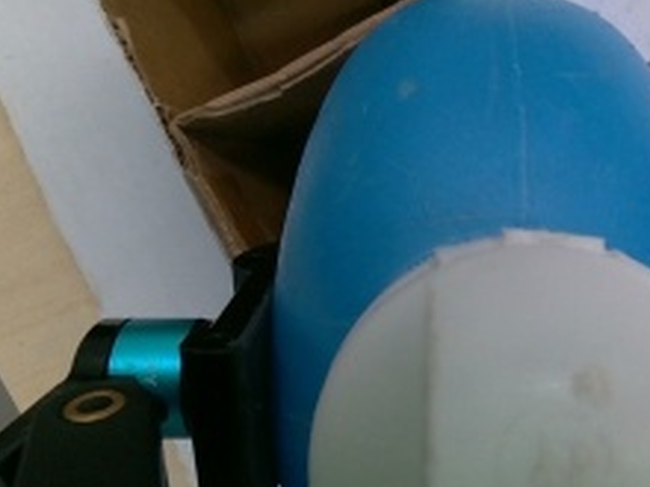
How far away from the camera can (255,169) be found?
21.4cm

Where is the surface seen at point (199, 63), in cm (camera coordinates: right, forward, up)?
(-4.0, 22.2, 5.9)

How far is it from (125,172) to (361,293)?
0.970 feet

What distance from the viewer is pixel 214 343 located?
0.267 feet

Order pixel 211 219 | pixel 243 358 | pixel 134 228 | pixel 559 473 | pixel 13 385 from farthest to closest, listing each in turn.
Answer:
pixel 13 385
pixel 134 228
pixel 211 219
pixel 243 358
pixel 559 473

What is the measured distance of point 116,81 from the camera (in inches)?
13.67

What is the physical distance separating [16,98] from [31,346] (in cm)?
13.2

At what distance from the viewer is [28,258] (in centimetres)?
37.1

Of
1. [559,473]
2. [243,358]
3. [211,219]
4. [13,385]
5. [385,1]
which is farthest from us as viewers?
[13,385]

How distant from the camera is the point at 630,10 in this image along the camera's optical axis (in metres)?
0.30

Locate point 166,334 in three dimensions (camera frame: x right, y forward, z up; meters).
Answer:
(-0.020, 0.088, -0.012)

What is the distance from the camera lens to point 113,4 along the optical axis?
0.543 ft

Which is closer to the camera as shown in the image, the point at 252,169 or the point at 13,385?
the point at 252,169

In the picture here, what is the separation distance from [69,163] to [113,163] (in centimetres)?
2.4

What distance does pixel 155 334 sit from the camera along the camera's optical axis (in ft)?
0.29

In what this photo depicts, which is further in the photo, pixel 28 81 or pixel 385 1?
pixel 28 81

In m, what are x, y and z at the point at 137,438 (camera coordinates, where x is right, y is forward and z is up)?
(-0.019, 0.069, -0.020)

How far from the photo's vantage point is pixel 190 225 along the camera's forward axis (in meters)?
0.34

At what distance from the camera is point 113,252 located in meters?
0.35

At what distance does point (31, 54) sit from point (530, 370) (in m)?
0.36

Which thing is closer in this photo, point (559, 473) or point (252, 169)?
point (559, 473)

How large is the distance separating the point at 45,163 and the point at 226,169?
0.693 feet

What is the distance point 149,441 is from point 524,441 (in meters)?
0.04
